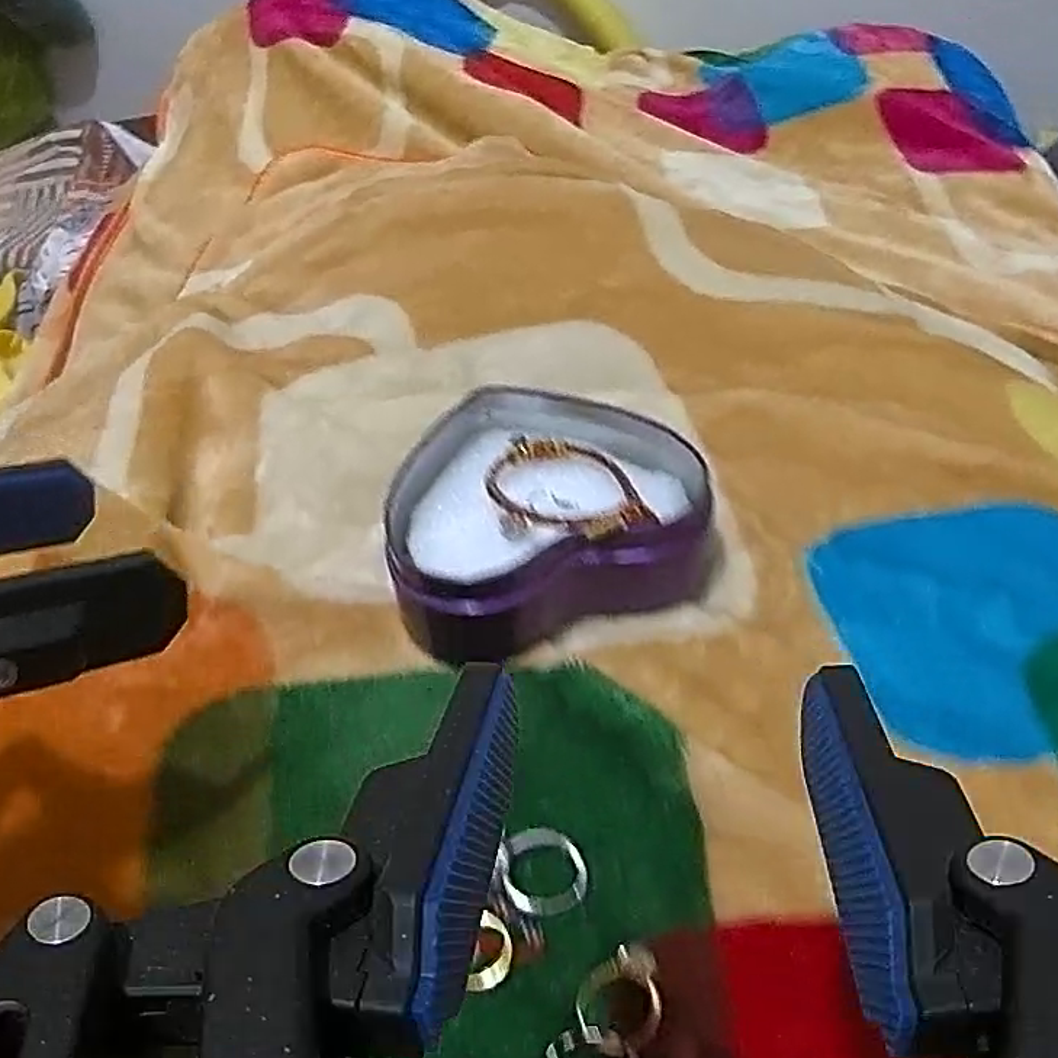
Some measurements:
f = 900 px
Please work out how wide the heart-shaped purple box is. In mm, please. Answer: 101 mm or so.
i need the depth for the colourful patchwork blanket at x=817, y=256
In mm, please. Answer: About 427 mm from the camera.
